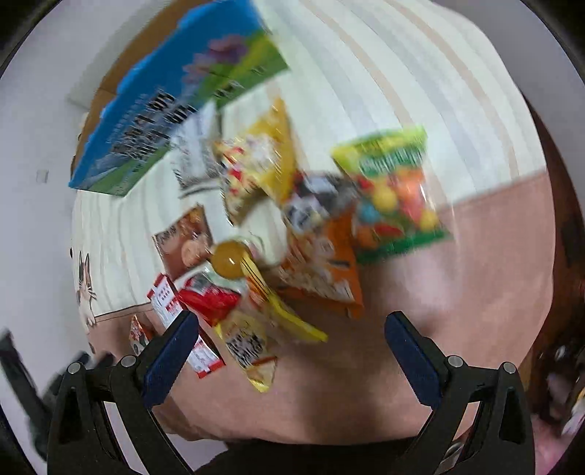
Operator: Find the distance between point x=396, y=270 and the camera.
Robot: Approx. 5.8 in.
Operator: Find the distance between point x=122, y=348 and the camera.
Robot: Approx. 11.5 in.
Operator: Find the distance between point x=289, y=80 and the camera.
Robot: Approx. 6.6 in.
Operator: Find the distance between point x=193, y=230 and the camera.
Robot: Approx. 8.6 in.
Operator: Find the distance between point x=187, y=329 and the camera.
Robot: Approx. 3.6 in.
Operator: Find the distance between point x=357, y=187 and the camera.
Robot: Approx. 5.7 in.
